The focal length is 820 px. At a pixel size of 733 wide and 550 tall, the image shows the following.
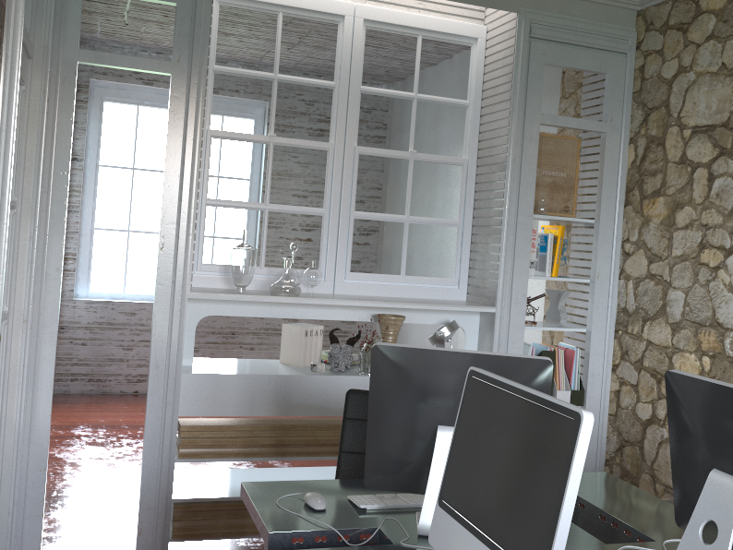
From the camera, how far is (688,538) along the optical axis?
6.38 ft

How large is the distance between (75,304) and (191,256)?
12.6ft

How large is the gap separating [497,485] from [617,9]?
3.20 metres

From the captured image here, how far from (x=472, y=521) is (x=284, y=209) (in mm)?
2480

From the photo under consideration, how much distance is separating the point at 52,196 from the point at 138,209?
3.95 m

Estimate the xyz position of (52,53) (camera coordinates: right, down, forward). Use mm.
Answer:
(-1271, -898, 3297)

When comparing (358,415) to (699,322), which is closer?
(358,415)

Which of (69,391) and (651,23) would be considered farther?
(69,391)

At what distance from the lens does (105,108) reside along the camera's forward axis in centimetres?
708

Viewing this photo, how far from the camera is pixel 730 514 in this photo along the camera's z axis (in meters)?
1.86

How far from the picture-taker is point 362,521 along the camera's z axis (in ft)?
7.33

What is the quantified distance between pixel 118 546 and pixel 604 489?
7.52ft

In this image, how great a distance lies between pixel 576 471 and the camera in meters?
1.47

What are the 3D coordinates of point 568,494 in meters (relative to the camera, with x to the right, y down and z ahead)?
(0.36, 0.39, 1.46)

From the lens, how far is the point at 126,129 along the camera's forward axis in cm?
715

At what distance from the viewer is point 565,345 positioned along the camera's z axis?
171 inches

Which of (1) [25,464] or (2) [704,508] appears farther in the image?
(1) [25,464]

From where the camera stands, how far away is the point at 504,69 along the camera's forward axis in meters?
4.05

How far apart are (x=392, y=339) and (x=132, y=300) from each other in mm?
3969

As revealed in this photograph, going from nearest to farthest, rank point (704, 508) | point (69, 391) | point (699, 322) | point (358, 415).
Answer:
point (704, 508) → point (358, 415) → point (699, 322) → point (69, 391)

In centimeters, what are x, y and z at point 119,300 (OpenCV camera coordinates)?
(-215, 22, 717)

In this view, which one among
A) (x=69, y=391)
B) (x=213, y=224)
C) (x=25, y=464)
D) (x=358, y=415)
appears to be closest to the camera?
(x=358, y=415)

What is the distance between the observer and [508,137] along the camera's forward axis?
399 centimetres
